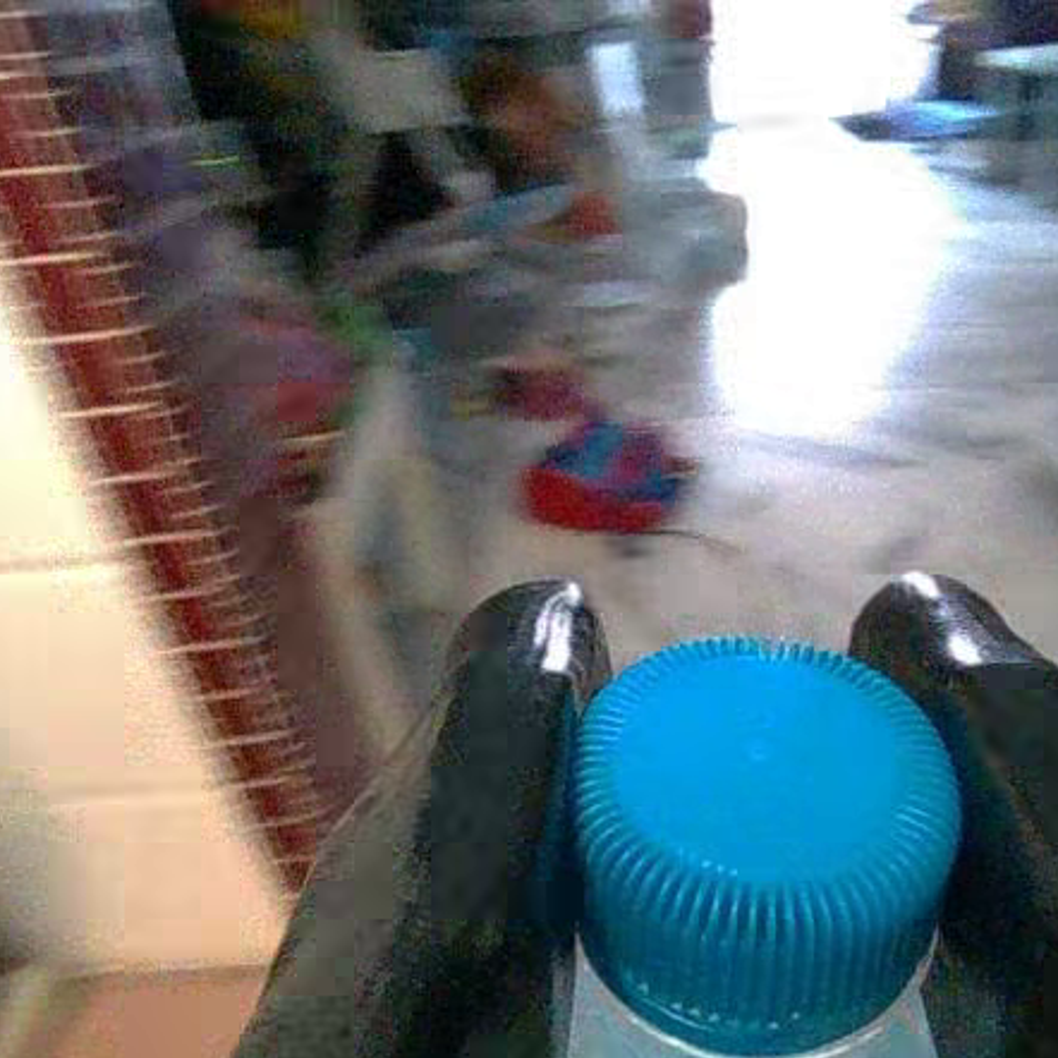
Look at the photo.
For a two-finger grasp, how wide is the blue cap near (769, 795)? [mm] Approx. 26 mm
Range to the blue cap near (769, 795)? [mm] Approx. 67 mm
